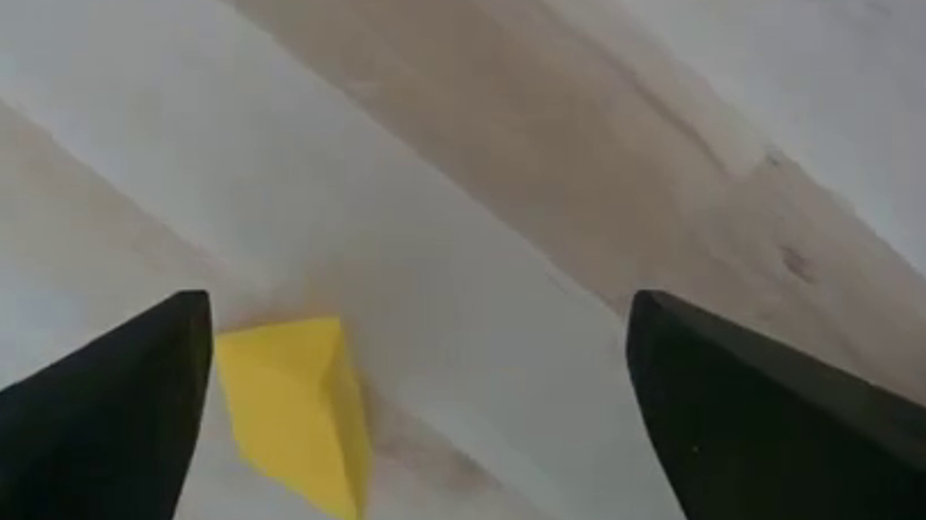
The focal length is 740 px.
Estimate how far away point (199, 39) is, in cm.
13.8
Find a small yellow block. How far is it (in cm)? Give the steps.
Pixel: (286, 368)
Edge pixels: (239, 443), (360, 413)
Apparent size = √((360 − 239)² + (443 − 413)²) = 125 px
Physical size ≈ 2.6 cm
Depth = focal length × physical size / apparent size = 740 × 2.6 / 125 = 15.4 cm
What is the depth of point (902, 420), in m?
0.066
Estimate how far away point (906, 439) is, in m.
0.063
